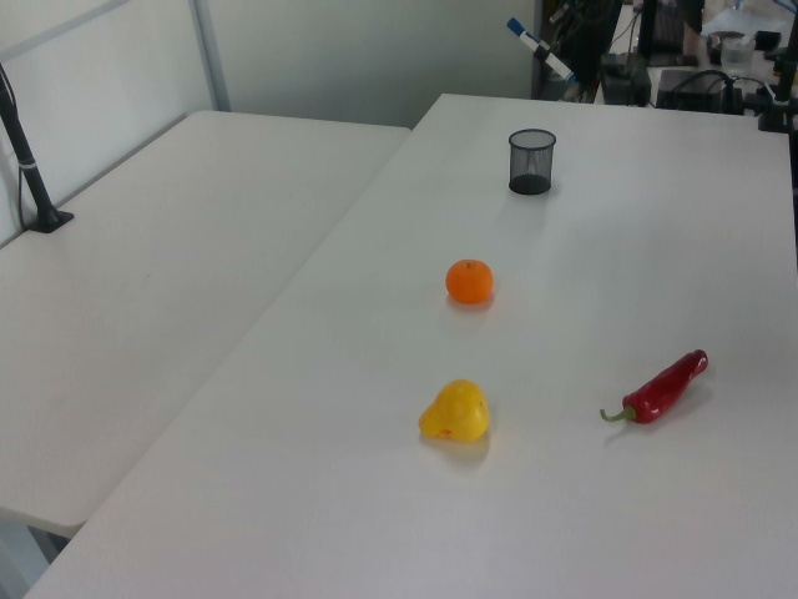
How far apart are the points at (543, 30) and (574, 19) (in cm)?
4.9
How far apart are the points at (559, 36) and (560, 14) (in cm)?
5.1
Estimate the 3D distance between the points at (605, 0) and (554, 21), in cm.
7.8
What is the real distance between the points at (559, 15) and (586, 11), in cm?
5.9
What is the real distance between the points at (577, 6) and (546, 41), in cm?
7.1
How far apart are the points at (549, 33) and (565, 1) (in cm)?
4.9
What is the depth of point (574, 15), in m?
1.148
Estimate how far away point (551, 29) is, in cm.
113.8
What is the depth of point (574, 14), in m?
1.143
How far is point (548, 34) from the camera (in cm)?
115.6
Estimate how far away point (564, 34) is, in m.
1.174
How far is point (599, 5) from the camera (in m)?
1.120
